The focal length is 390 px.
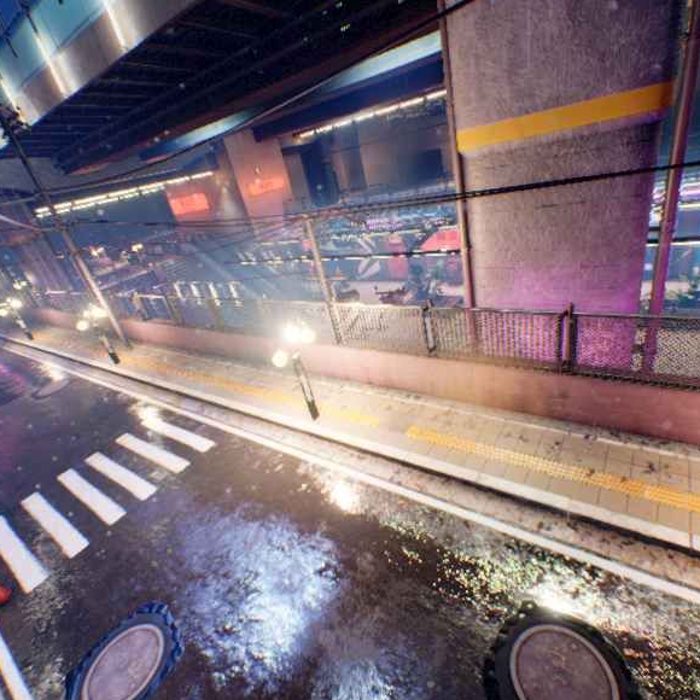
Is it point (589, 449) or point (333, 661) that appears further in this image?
point (589, 449)

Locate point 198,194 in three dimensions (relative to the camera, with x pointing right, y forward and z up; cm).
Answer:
(-1514, 3949, 1549)

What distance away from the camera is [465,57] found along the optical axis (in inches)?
262

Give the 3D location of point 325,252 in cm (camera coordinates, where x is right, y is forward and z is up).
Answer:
(-244, 3919, 972)

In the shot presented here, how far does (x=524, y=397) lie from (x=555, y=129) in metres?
4.66

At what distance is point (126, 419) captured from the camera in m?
11.6

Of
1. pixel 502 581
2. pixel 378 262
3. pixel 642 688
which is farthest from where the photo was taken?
pixel 378 262

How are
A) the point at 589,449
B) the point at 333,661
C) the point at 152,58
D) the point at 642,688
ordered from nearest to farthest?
1. the point at 642,688
2. the point at 333,661
3. the point at 589,449
4. the point at 152,58

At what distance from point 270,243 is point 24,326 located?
15.1 meters

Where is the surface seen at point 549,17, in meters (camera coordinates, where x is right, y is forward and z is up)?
(2.99, 5.79, 4.96)

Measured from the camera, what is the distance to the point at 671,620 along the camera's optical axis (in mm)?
4264

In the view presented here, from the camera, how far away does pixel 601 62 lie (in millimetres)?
5687

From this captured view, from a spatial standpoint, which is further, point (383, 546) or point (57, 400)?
point (57, 400)

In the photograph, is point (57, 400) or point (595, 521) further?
point (57, 400)

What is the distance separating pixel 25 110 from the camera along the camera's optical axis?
58.4ft

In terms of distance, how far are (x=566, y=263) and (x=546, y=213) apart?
104 centimetres

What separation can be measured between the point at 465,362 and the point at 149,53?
15.0m

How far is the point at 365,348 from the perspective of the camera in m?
9.18

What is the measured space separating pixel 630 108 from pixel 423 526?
7.13 m

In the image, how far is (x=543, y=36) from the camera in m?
5.93

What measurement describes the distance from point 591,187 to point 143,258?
36.1 metres

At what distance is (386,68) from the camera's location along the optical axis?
16.5m

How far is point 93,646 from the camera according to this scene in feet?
18.5
